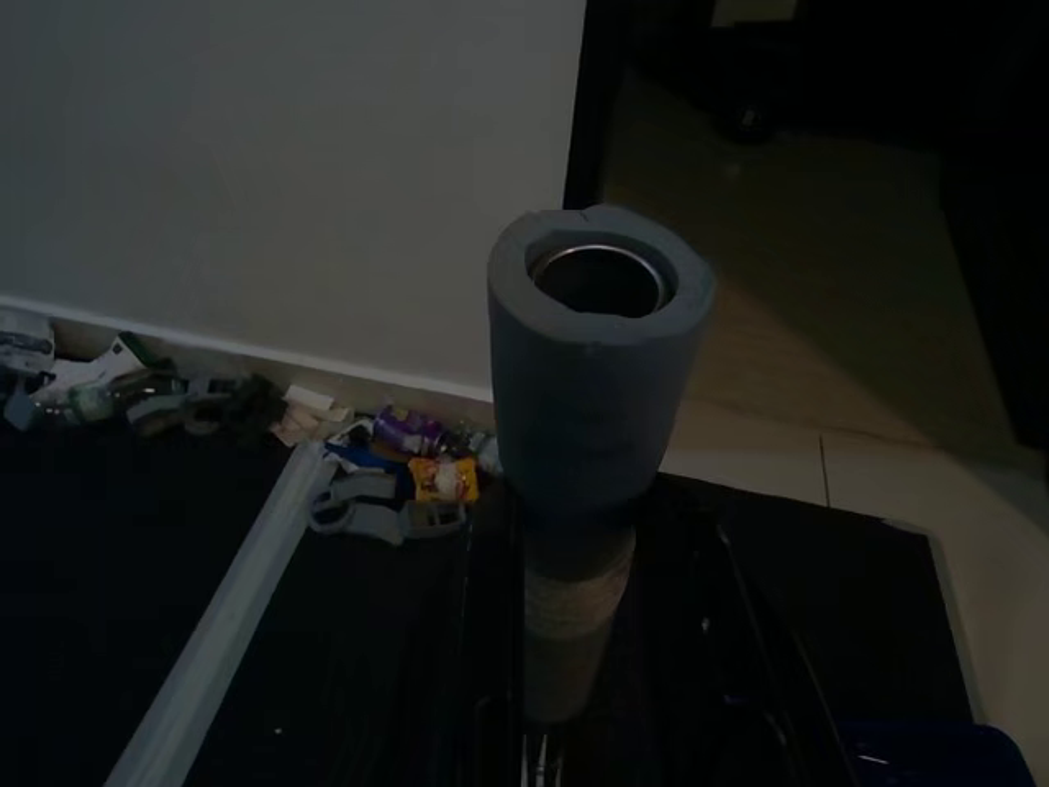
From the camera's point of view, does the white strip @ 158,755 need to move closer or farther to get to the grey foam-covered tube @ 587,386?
closer

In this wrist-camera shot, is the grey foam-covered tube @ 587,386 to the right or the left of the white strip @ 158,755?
right

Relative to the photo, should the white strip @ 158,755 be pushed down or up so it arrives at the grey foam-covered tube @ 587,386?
up

